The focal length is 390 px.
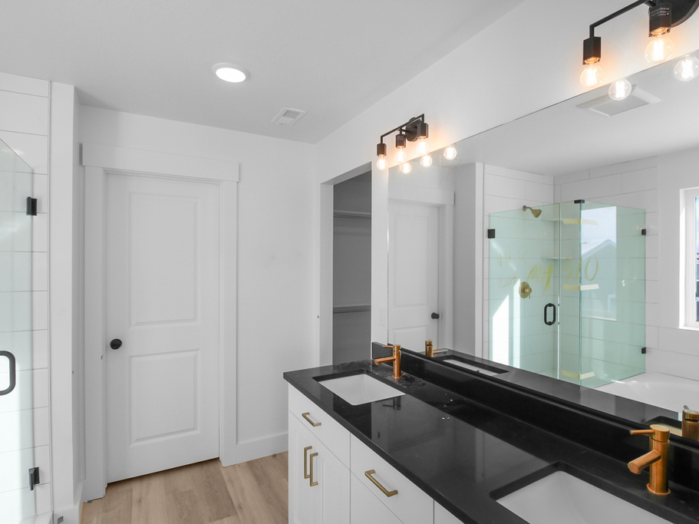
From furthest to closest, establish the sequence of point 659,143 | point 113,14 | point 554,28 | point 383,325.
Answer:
1. point 383,325
2. point 113,14
3. point 554,28
4. point 659,143

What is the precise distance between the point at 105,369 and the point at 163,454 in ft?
2.31

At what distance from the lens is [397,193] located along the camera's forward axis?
211 centimetres

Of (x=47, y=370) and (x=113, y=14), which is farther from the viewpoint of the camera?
(x=47, y=370)

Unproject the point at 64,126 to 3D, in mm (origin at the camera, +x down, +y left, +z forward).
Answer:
(-721, 1510, 2124)

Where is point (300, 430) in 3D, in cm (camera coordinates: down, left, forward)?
(78, 23, 181)

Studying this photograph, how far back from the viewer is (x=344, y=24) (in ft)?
5.09

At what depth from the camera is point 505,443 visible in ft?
3.96

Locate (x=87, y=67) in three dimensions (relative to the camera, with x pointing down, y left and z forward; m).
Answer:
(-0.94, 1.27, 1.93)

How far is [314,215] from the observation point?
3.10m

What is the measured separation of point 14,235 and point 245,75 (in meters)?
1.28

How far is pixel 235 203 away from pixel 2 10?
150 cm

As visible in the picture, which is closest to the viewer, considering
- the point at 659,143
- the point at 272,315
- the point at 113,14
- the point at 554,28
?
the point at 659,143

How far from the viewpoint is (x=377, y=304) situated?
92.3 inches

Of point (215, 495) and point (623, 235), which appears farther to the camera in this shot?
point (215, 495)

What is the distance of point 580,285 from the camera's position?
1.26 meters

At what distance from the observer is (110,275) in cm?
253

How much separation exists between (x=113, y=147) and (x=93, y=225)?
496mm

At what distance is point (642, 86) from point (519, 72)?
1.47 feet

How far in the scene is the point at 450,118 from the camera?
175 cm

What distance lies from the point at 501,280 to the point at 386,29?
43.6 inches

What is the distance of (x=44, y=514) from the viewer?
2.06 m

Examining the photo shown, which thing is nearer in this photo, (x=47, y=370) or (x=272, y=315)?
(x=47, y=370)
